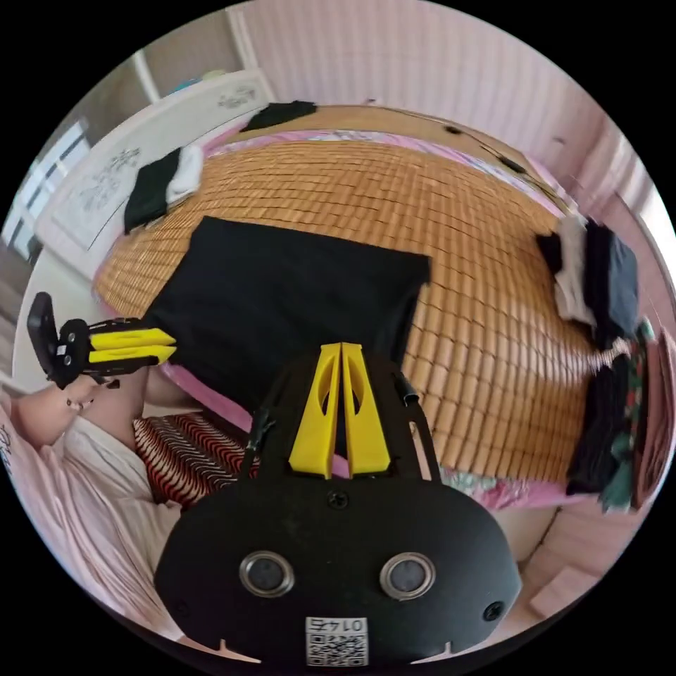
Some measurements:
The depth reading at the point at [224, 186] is 44.0 centimetres.
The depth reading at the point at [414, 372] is 24.9 centimetres.
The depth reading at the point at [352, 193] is 37.6 centimetres.
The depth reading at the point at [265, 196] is 39.5 centimetres.
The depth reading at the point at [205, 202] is 42.2 centimetres.
